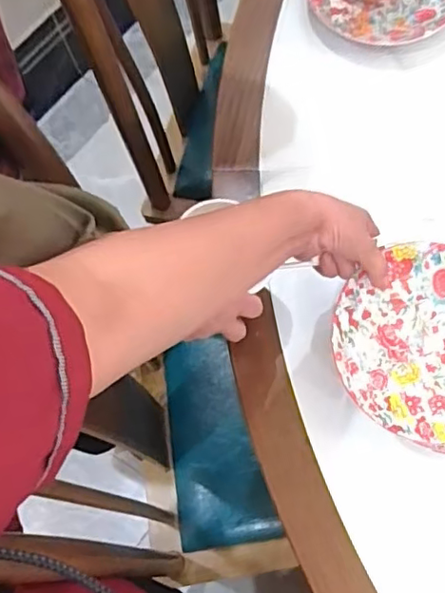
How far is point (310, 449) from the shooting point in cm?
59.2

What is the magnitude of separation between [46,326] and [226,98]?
0.55 metres

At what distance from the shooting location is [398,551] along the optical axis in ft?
1.71

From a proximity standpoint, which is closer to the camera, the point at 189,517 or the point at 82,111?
the point at 189,517

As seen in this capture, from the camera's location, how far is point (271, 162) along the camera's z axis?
74.8cm

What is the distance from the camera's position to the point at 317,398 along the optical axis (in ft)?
1.98

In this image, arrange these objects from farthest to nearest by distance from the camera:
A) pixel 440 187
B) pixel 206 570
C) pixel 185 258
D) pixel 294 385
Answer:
pixel 206 570 > pixel 440 187 > pixel 294 385 > pixel 185 258

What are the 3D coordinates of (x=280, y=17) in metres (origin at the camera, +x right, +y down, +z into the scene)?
(0.083, -0.343, 0.814)

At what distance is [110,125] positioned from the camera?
164.5 cm

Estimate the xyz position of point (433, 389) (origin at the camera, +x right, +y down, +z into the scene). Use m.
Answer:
(0.212, 0.092, 0.550)

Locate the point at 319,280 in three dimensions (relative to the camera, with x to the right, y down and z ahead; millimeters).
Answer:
(113, -15, 660)

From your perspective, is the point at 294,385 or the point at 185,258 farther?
the point at 294,385

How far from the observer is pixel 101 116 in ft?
5.67

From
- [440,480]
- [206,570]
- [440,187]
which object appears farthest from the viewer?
[206,570]

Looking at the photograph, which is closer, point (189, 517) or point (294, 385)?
point (294, 385)

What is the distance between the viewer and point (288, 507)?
56.1cm

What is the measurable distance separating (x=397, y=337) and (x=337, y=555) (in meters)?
0.23

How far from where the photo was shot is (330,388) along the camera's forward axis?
0.60 m

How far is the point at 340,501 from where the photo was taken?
558 mm

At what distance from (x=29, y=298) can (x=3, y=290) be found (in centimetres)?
1.3

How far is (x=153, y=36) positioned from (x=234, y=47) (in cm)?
33.0

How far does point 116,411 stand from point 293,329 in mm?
237

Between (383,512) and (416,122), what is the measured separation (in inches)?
18.94
